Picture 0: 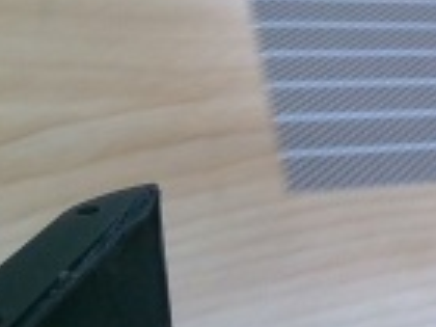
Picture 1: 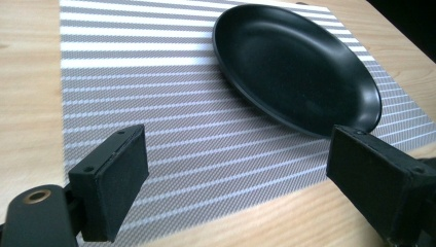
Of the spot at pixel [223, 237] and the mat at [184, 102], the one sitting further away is the mat at [184, 102].
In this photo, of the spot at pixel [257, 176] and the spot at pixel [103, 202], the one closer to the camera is the spot at pixel [103, 202].
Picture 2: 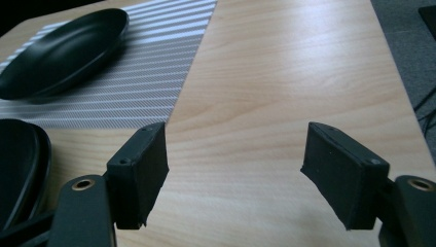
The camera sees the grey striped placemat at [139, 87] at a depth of 25.7cm.
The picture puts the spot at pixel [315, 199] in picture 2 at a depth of 13.3cm.
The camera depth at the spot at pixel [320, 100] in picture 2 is 17.5cm.
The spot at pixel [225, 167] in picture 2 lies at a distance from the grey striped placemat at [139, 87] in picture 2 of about 15.2cm.
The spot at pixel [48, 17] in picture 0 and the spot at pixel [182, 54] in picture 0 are 3.9cm apart.
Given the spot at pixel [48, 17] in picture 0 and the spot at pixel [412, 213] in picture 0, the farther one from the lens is the spot at pixel [48, 17] in picture 0.
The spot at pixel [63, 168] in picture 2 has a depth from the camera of 21.2cm.
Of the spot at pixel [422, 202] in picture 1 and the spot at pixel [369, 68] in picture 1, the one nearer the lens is the spot at pixel [422, 202] in picture 1.
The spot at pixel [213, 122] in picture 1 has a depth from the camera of 20.5cm.
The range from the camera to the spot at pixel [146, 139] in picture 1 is 17.6cm.
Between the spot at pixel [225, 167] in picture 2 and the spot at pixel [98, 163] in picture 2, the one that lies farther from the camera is the spot at pixel [98, 163] in picture 2.
